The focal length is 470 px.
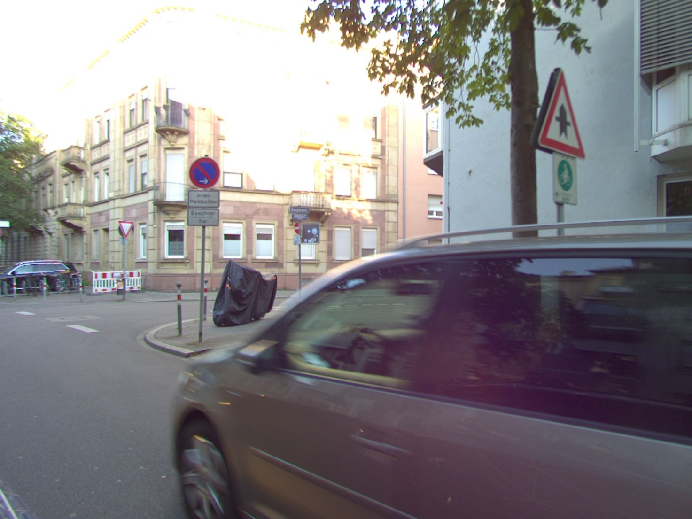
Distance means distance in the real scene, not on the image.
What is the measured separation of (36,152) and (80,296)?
19.5m

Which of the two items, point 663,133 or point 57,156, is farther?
point 57,156

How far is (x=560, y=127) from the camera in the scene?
3.88m

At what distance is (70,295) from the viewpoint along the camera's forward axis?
77.0ft

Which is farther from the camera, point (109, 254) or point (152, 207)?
point (109, 254)

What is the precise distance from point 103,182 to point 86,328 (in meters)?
21.5

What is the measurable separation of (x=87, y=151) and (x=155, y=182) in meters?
10.6

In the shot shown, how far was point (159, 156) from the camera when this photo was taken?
945 inches

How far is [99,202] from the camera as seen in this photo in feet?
98.1

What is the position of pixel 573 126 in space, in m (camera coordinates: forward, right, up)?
(4.07, 2.04, 1.15)

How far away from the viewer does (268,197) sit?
25.2 meters

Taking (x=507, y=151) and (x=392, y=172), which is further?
(x=392, y=172)

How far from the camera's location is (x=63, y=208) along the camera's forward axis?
1227 inches

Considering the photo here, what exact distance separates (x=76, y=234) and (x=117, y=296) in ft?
40.9

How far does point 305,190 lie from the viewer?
2609 centimetres

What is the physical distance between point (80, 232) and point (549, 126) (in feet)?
111

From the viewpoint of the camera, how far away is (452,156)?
38.8ft

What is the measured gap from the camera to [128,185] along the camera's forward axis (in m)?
27.1

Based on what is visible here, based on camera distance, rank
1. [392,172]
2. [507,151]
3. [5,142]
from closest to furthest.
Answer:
[507,151]
[392,172]
[5,142]

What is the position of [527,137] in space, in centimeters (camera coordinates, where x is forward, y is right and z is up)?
(452, 179, 117)

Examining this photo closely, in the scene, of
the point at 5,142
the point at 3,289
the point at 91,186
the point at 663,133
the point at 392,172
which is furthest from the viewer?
the point at 5,142

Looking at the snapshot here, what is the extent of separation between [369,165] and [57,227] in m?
24.1

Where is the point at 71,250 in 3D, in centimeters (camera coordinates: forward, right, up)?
(3402, -1920, 61)
